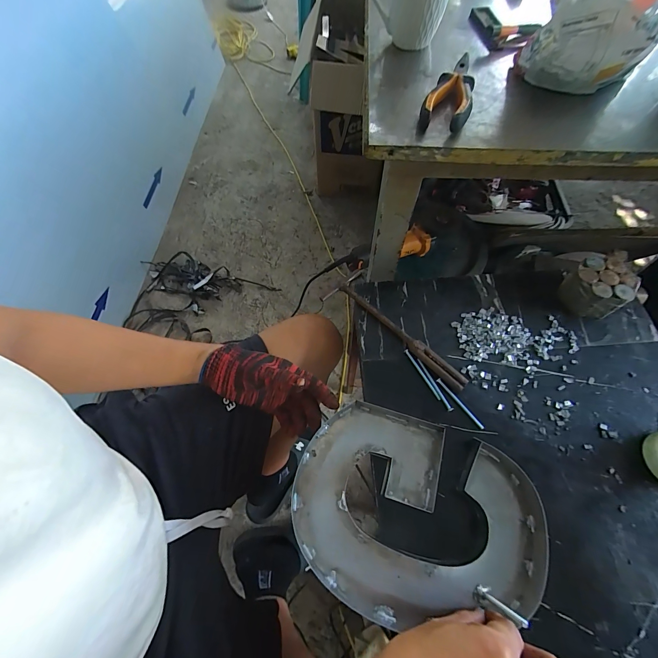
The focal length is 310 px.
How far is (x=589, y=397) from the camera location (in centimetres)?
39.5

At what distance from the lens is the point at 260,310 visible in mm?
1141

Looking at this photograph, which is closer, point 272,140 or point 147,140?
point 147,140

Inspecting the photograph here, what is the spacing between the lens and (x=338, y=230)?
1287 mm

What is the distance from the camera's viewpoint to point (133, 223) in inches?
47.14

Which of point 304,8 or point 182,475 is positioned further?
point 304,8

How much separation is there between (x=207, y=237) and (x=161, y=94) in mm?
821

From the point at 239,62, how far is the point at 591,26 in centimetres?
210.0

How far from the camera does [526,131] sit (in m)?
0.398

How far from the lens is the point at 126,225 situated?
3.908ft

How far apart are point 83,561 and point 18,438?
0.363ft

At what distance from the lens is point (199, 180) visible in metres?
1.412

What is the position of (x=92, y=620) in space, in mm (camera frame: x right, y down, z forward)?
(-182, 224, 241)

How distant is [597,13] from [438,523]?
54.7 cm

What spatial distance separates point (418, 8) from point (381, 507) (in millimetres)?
692

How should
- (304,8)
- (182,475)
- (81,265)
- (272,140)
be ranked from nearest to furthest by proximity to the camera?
1. (182,475)
2. (81,265)
3. (304,8)
4. (272,140)

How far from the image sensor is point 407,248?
0.775 meters

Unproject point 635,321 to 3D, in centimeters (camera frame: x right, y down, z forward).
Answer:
(43.2, -1.0, 44.1)

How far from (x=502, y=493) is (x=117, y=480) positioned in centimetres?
42.2

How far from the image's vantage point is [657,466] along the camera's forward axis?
1.147 feet

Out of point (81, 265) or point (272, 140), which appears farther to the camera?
point (272, 140)

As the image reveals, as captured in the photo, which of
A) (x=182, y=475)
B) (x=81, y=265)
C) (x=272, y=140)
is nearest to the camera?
(x=182, y=475)

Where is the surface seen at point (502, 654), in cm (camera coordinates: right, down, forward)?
(12.3, 23.1, 22.2)
